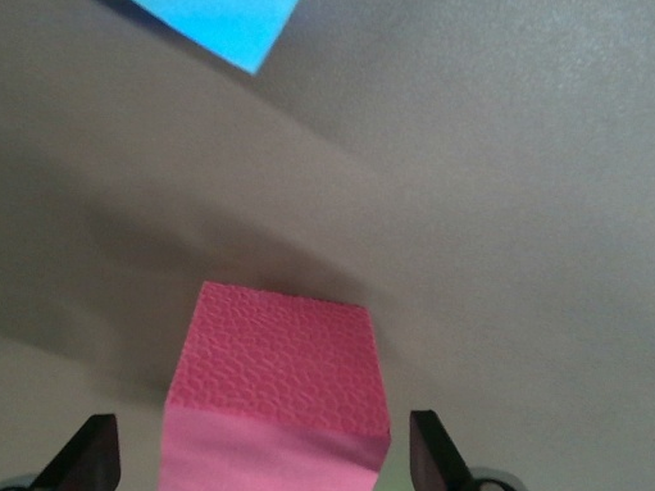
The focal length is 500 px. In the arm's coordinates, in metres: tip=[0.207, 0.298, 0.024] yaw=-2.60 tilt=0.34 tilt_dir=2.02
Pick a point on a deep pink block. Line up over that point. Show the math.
Deep pink block: pixel (269, 442)
Spot straight below the gripper: (265, 418)
Gap right in the picture ≈ 0.004 m
Gap up in the picture ≈ 0.024 m (as if seen from straight overhead; perspective puts the point's pixel below the landing spot)
Picture right, in the arm's axes = (cos(yaw), sin(yaw)) = (cos(-2.60), sin(-2.60)) = (-0.857, -0.516)
Picture up, in the arm's axes = (-sin(yaw), cos(yaw)) = (0.516, -0.857)
Move = gap right * picture right + gap up * picture up = 0.004 * (-0.857, -0.516) + 0.024 * (0.516, -0.857) = (0.009, -0.023) m
Target = tip + move = (0.207, 0.298) + (0.009, -0.023) = (0.216, 0.275) m
Distance to move = sqrt(0.009^2 + (-0.023)^2) = 0.025 m
Lined up to begin with (within 0.02 m)? 0.025 >= 0.02, so no
